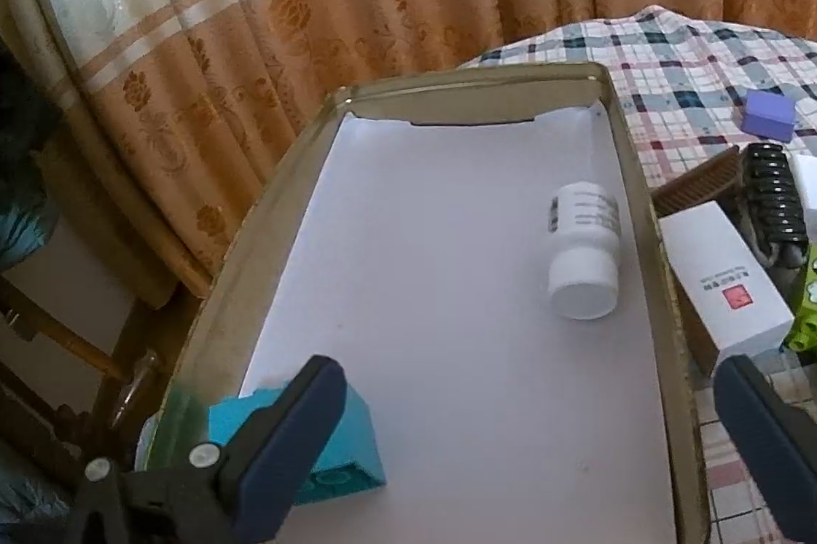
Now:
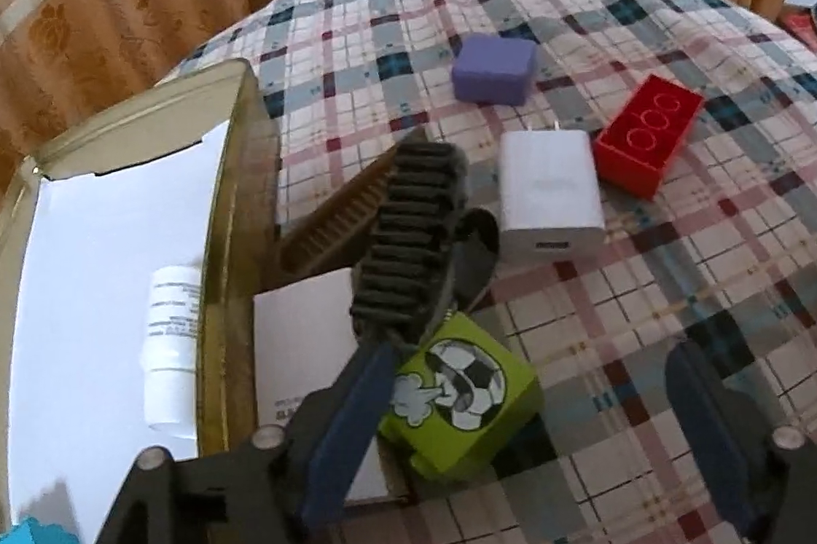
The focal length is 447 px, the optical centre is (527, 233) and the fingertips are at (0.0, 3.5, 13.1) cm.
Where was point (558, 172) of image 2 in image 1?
out of view
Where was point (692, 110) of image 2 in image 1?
out of view
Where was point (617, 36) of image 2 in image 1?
out of view
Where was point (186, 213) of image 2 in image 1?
[537, 166]
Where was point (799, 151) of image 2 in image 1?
out of view
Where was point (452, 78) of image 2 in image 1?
[734, 116]
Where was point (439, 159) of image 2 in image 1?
[778, 153]
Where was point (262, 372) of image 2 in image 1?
[676, 262]
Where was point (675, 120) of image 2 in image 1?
out of view
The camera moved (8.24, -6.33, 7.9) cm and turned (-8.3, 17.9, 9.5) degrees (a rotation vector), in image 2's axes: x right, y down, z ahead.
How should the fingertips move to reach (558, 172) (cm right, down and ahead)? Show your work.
In image 1: out of view, so can't triangulate
Depth ≈ 17.2 cm
Right of the camera = (x - centre x) × depth / focal length = (558 - 527) × 17.2 / 447 = 1.2 cm
Down from the camera = (y - centre y) × depth / focal length = (172 - 233) × 17.2 / 447 = -2.3 cm
Offset = (right, down, depth) - fingertips = (1.2, -2.3, 17.2) - (0.0, 3.5, 13.1) = (1.2, -5.8, 4.1) cm
Between the fingers? no
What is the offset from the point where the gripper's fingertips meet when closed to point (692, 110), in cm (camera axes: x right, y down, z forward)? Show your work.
In image 1: out of view, so can't triangulate
Depth ≈ 19.4 cm
Right of the camera ≈ 7.7 cm
Down from the camera ≈ -5.8 cm
Offset = (right, down, depth) - fingertips = (7.7, -5.8, 19.4) - (0.0, 3.5, 13.1) = (7.7, -9.3, 6.3) cm
Between the fingers? no
